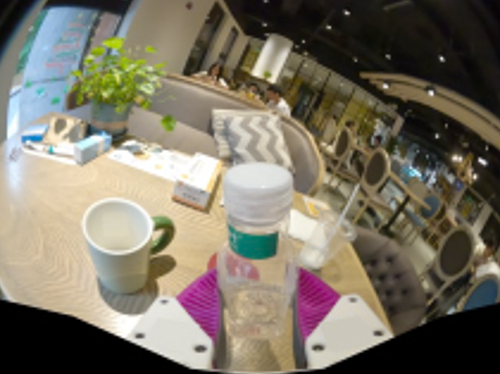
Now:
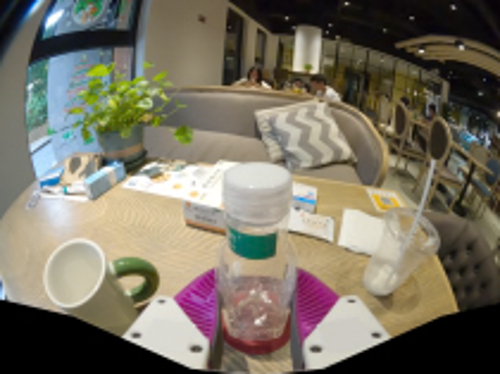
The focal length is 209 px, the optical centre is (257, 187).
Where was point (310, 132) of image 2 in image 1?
[259, 139]
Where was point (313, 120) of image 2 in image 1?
[264, 129]
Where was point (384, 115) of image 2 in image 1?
[328, 135]
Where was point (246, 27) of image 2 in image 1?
[223, 22]
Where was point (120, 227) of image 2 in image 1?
[114, 194]
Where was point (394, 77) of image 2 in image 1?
[348, 102]
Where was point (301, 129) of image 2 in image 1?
[251, 135]
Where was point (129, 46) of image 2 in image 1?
[118, 15]
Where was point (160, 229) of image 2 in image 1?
[151, 200]
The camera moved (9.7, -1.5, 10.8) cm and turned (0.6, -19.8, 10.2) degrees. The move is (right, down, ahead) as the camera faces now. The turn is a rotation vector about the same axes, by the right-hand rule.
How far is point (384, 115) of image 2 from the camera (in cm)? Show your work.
Match in image 1: (328, 135)
Lens distortion: too large to triangulate
Depth by eye ≈ 307.2 cm
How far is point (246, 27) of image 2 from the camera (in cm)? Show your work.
Match in image 1: (223, 22)
Lens distortion: too large to triangulate
Depth by eye ≈ 364.4 cm
